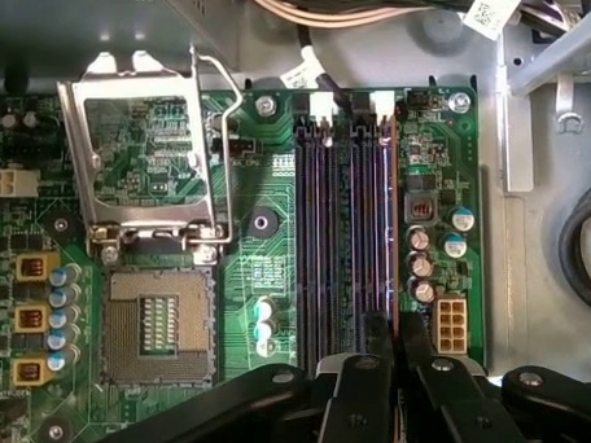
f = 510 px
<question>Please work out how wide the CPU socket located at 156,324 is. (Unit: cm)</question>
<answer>about 4.0cm</answer>
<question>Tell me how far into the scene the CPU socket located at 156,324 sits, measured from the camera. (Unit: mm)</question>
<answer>about 185mm</answer>
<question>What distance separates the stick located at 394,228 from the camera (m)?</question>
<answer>about 0.177m</answer>
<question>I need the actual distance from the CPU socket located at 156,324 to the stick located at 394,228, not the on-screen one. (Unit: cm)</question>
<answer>about 9.3cm</answer>
